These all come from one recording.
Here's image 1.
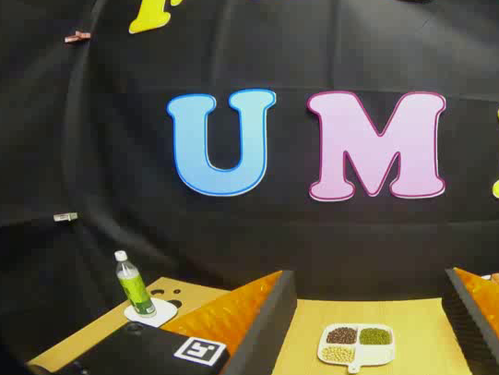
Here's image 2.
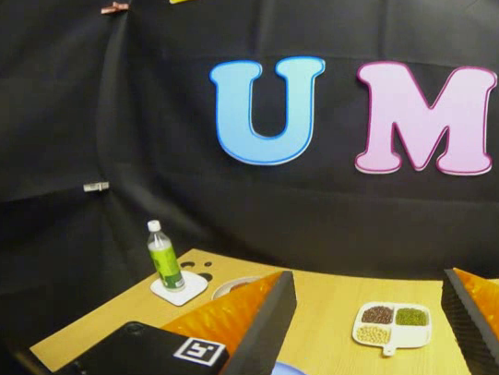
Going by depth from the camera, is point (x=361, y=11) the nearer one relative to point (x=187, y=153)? Yes
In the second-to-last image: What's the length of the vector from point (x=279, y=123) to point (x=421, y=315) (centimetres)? 67.7
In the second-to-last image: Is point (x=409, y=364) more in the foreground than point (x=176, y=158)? Yes
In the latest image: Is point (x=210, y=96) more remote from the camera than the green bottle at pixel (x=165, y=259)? Yes
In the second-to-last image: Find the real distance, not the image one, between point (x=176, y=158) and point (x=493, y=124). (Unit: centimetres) 92.2
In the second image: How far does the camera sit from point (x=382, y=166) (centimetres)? 70.9
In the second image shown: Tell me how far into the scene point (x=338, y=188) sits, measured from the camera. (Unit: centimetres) 77.3
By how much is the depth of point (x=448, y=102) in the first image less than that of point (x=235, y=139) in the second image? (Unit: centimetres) 22.2
